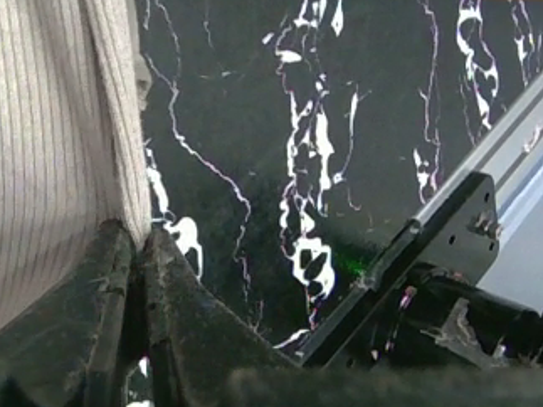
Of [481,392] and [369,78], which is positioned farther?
[369,78]

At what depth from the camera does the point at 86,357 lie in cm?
7.9

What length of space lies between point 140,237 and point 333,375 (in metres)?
0.107

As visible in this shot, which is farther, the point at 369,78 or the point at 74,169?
the point at 369,78

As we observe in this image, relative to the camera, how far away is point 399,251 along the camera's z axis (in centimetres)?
41.3

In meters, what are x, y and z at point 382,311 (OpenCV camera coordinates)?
(0.055, 0.056, 0.398)

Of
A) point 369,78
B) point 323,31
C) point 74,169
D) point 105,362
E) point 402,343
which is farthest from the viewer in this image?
point 402,343

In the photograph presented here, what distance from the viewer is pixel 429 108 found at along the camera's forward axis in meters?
0.395

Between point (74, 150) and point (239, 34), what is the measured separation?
5.90 inches

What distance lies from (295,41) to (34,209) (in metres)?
0.186

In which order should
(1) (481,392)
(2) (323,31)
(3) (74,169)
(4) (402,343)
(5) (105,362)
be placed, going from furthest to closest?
(4) (402,343), (2) (323,31), (3) (74,169), (5) (105,362), (1) (481,392)

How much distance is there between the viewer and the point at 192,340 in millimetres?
86

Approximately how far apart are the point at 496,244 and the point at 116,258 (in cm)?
40.7

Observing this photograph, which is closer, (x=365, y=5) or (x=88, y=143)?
(x=88, y=143)

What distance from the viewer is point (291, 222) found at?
0.329 meters

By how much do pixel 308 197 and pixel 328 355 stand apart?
0.088 m

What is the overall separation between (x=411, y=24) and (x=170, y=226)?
16.7 centimetres

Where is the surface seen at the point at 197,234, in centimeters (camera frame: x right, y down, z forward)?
(-2.9, 1.2, 28.3)

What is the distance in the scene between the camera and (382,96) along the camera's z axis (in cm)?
35.8

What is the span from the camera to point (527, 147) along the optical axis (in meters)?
0.506

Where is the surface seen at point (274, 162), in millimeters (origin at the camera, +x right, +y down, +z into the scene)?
(0, -17, 308)

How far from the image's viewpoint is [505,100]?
0.462 metres

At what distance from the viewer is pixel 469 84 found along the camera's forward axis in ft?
1.383
